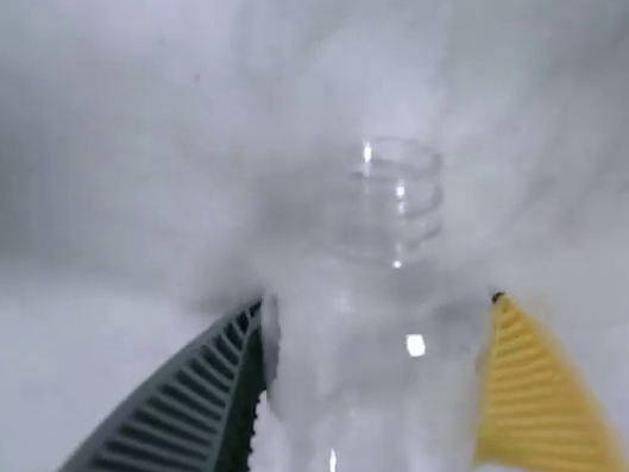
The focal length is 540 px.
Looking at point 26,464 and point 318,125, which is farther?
point 26,464

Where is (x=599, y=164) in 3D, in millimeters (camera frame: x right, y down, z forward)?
(56, -14, 105)

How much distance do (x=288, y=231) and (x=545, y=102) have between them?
5.7cm

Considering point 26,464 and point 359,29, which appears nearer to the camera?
point 359,29

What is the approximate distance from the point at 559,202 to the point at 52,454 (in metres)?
0.162

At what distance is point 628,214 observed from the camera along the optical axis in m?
0.111

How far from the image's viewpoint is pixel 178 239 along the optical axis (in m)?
0.121

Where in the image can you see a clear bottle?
(371, 338)

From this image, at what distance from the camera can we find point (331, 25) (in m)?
0.094

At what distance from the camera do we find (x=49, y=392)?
0.501 feet

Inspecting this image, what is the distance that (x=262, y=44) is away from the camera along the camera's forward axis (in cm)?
9.6

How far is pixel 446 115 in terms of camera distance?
0.333ft

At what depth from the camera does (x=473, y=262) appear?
0.391 feet

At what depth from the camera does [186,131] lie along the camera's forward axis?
0.349 feet

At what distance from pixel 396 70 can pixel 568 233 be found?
52 millimetres

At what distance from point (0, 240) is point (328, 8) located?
90 mm

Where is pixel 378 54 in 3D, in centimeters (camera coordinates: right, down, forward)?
(1.1, -3.2, 9.6)
